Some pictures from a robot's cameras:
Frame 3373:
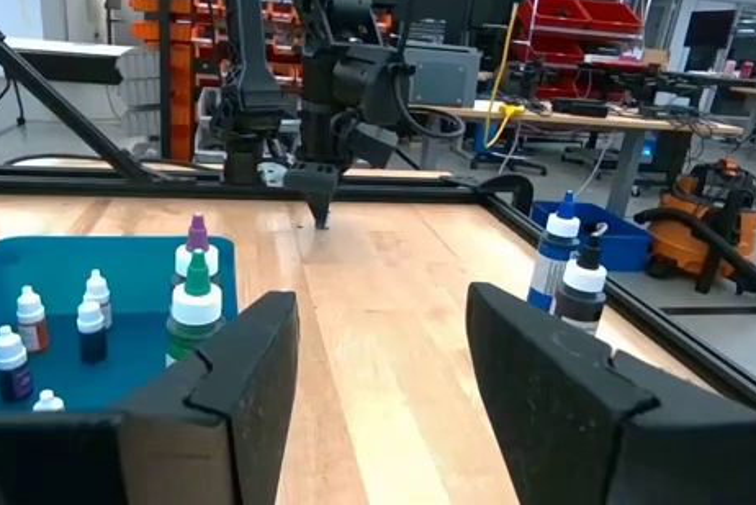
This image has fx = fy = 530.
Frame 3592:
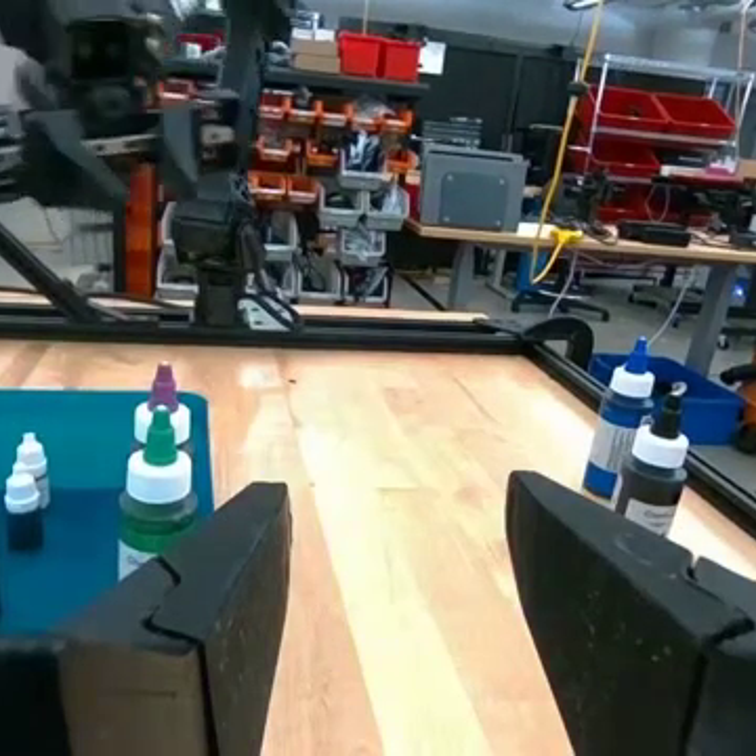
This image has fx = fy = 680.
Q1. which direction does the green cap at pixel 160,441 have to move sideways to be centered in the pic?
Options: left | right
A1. right

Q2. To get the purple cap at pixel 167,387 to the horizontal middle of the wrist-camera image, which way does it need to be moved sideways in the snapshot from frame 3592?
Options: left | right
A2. right

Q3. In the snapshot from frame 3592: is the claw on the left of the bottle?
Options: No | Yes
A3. No

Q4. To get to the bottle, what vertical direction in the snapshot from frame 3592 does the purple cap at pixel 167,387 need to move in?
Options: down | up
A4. down

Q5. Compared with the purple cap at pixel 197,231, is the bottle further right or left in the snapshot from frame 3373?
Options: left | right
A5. left

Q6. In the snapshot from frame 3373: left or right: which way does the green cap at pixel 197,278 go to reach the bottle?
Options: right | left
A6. left

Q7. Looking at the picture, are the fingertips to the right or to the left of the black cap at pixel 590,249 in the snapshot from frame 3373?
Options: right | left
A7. left

